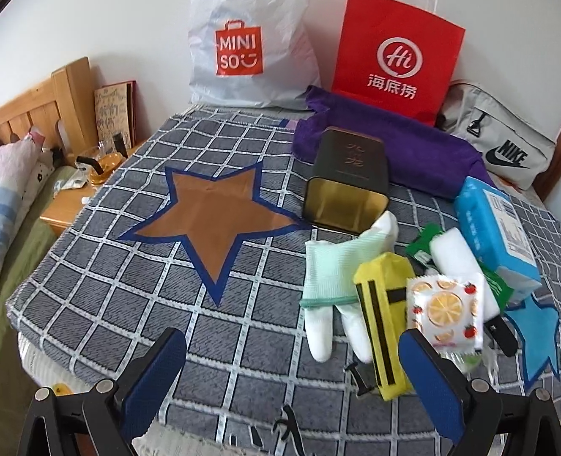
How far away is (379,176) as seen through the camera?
243 mm

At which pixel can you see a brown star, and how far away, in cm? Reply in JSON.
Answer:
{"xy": [213, 213], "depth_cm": 27.2}

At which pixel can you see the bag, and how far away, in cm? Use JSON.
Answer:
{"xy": [395, 52], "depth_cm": 37.1}

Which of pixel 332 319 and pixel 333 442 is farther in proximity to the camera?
pixel 332 319

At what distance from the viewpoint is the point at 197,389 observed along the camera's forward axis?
157 mm

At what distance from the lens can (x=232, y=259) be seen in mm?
235

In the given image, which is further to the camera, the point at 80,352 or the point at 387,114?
the point at 387,114

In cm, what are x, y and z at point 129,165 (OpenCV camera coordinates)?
(-21.5, -9.5, 32.0)

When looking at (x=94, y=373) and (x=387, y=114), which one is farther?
(x=387, y=114)

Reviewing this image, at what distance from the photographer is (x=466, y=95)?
39.3cm

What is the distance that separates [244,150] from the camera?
365 millimetres

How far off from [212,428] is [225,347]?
0.065 metres

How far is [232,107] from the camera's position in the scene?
18.43 inches

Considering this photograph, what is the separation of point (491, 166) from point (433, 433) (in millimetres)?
564

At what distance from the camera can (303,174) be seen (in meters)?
0.335

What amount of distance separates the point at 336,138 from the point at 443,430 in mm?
290

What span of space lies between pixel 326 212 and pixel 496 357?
0.247m

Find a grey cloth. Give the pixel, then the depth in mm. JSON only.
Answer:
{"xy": [99, 285], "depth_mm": 199}

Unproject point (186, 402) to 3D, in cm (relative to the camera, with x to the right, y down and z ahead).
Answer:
(-7.1, 12.3, 14.8)

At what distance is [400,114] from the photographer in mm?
457
